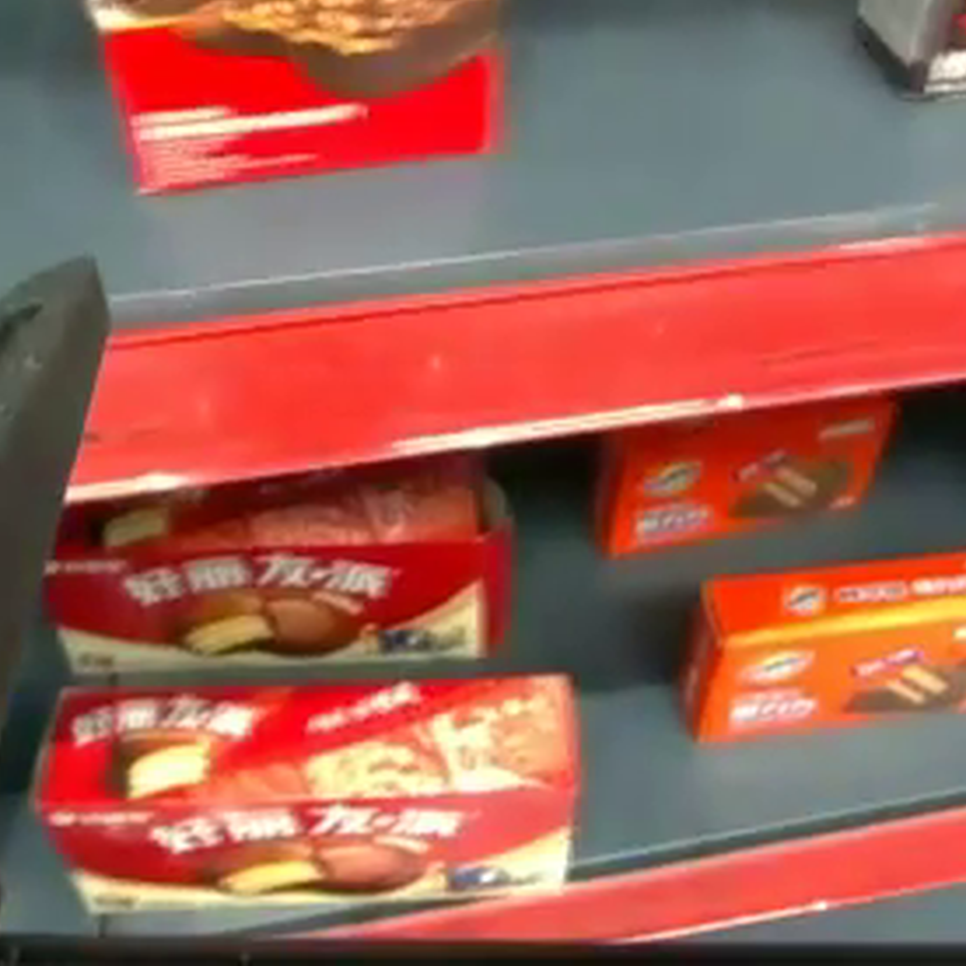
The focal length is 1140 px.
In the real world, the longest dimension of the waffle box near (x=271, y=792) is about 22.9 centimetres.
Of the waffle box near (x=271, y=792) and the wafer box near (x=852, y=645), the more remote from the camera is the wafer box.
